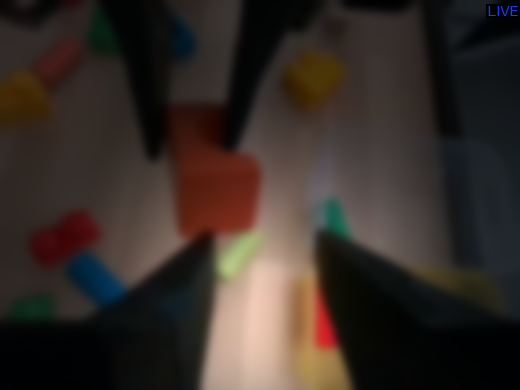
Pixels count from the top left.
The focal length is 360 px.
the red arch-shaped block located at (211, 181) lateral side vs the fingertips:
Left
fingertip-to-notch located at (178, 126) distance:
68 mm
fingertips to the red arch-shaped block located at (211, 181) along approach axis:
22 mm
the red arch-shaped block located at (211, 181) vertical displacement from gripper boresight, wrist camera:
15 mm up
